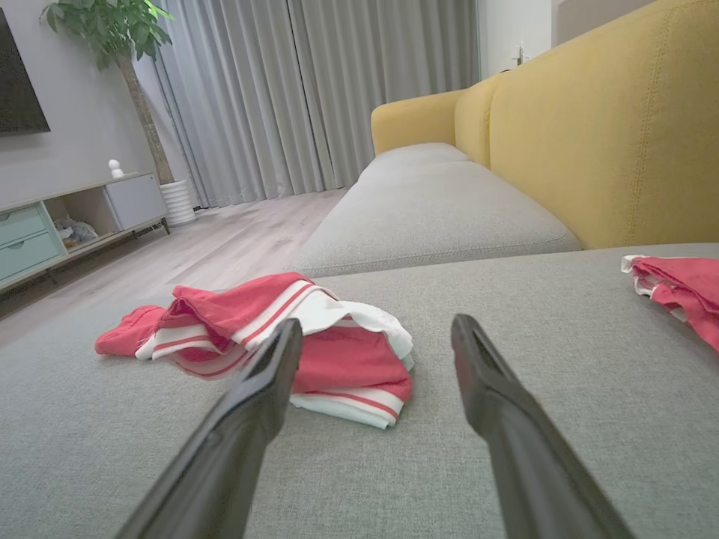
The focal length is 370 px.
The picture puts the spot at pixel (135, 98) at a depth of 3052 millimetres.
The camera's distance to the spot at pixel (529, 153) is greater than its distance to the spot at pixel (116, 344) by 596 millimetres.
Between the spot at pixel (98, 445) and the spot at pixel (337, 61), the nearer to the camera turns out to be the spot at pixel (98, 445).
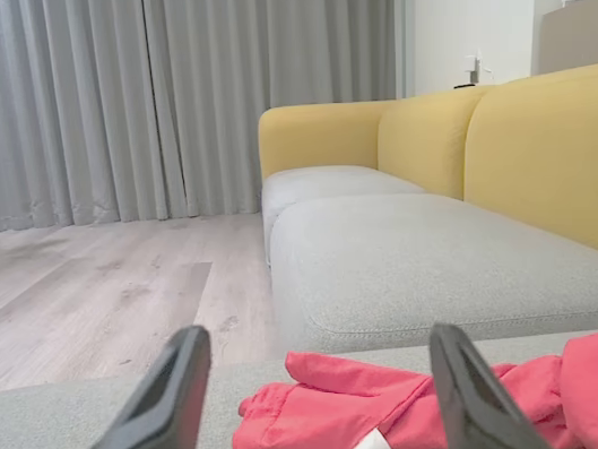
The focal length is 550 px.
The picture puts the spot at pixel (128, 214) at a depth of 3743 millimetres.
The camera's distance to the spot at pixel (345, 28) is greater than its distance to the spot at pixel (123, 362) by 2273 millimetres.
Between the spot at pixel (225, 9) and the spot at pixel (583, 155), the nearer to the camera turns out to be the spot at pixel (583, 155).
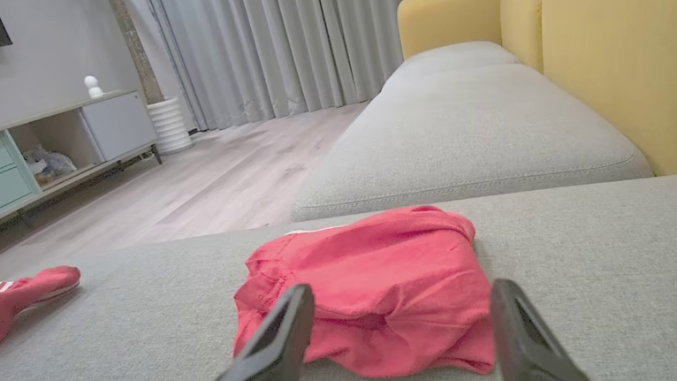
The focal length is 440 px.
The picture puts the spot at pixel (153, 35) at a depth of 3965 millimetres.
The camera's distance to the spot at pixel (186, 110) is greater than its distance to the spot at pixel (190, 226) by 2373 millimetres.
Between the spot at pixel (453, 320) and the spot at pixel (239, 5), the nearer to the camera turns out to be the spot at pixel (453, 320).
